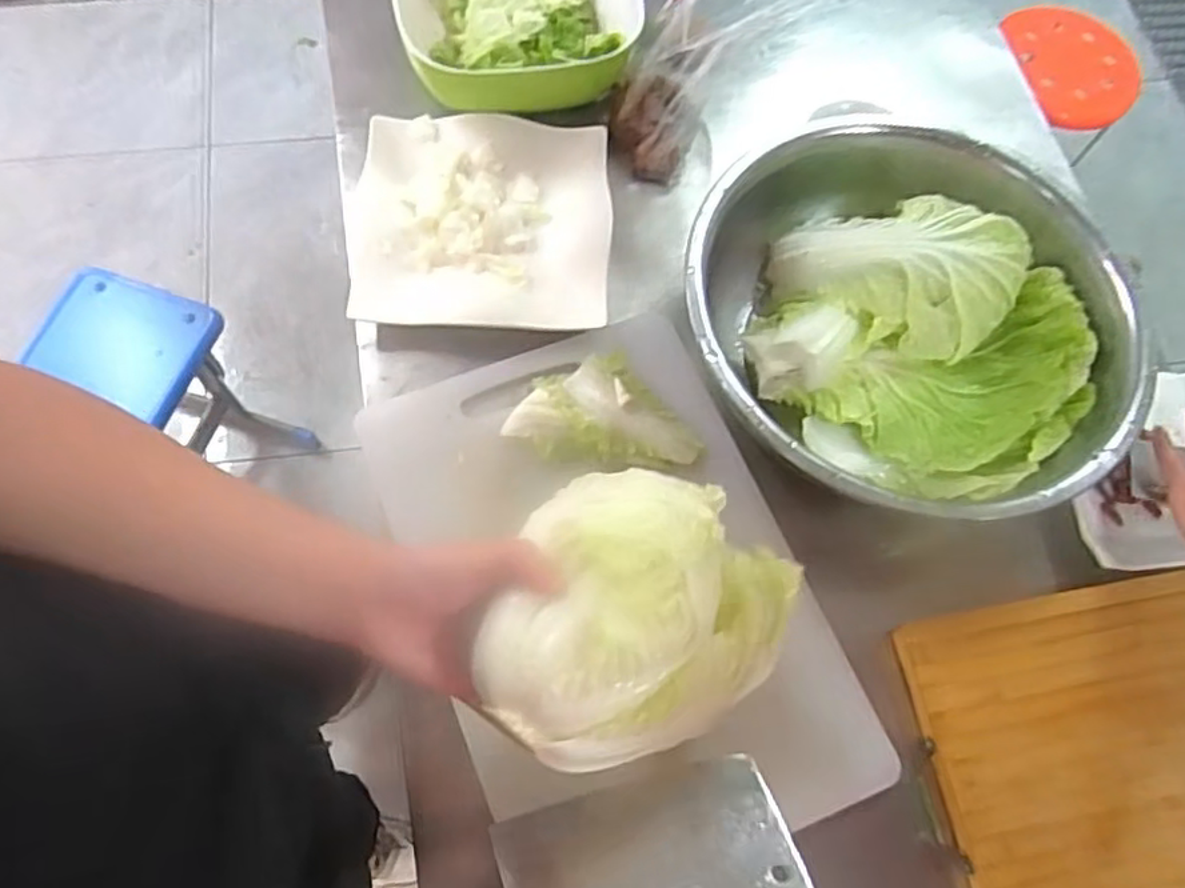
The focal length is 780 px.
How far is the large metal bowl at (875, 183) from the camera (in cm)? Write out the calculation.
Edge pixels: (687, 318), (1141, 318)
Actual span ≈ 40.8 cm
Span in pixels = 1141 - 687 = 454 px
Depth = focal length · actual span / span in pixels = 780 · 40.8 / 454 = 70.1 cm
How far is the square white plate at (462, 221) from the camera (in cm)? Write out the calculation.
Edge pixels: (344, 218), (613, 218)
Actual span ≈ 26.7 cm
Span in pixels = 613 - 344 = 269 px
Depth = focal length · actual span / span in pixels = 780 · 26.7 / 269 = 77.4 cm
